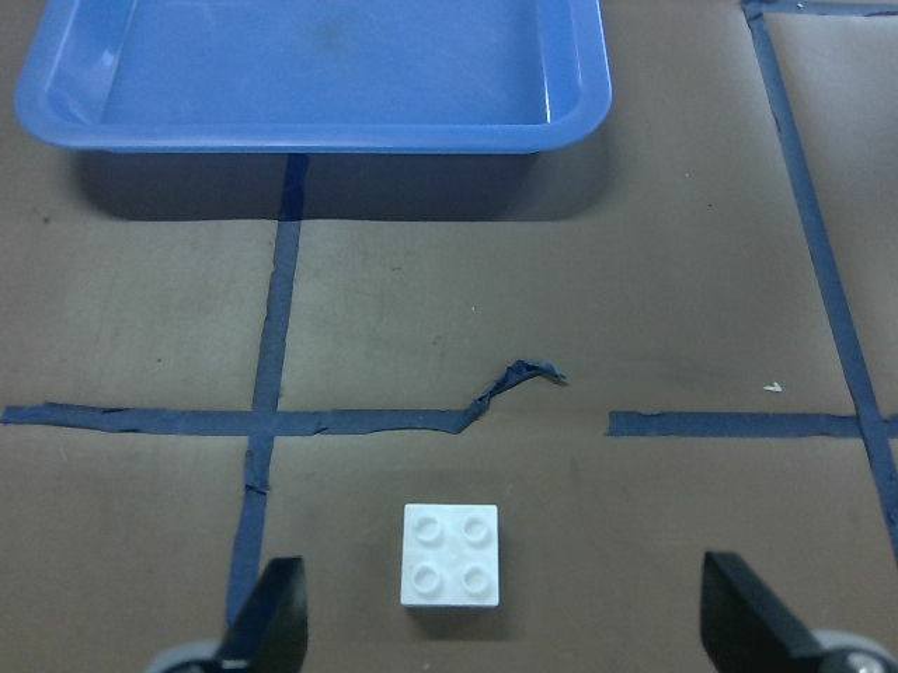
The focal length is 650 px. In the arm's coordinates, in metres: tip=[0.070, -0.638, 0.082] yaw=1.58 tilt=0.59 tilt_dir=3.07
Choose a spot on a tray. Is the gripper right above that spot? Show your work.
Tray: pixel (122, 76)
Where the gripper would land: (482, 598)
Error right in the image ≈ -0.171 m
Error up in the image ≈ 0.245 m
Image right, in the arm's axes = (cos(yaw), sin(yaw)) = (cos(1.58), sin(1.58)) = (-0.009, 1.000)
Image up, in the arm's axes = (-sin(yaw), cos(yaw)) = (-1.000, -0.009)
Move = error right × image right + error up × image up = -0.171 × (-0.009, 1.000) + 0.245 × (-1.000, -0.009) = (-0.243, -0.173) m
Target = tip + move = (0.070, -0.638) + (-0.243, -0.173) = (-0.173, -0.811) m
Length of the move = √((-0.243)² + (-0.173)²) = 0.298 m
Lined up (within 0.02 m)? 0.298 ≥ 0.02, so no
